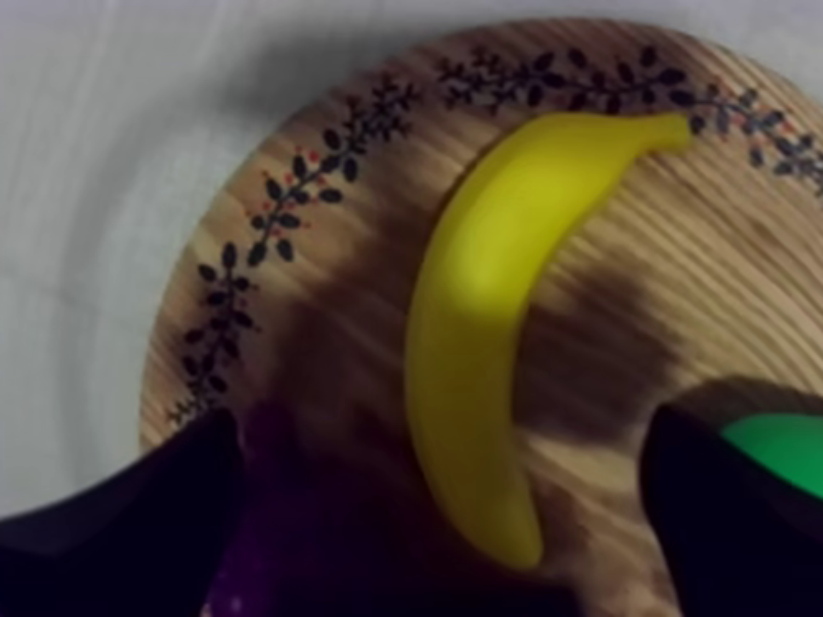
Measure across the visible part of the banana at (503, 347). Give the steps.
Actual span ≈ 12.6 cm
Opposite edges: (444, 514), (586, 115)
Span in the image = √((586 − 444)² + (514 − 115)²) = 424 px
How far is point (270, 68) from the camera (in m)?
0.204
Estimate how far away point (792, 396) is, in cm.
19.9
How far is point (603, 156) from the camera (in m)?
0.173
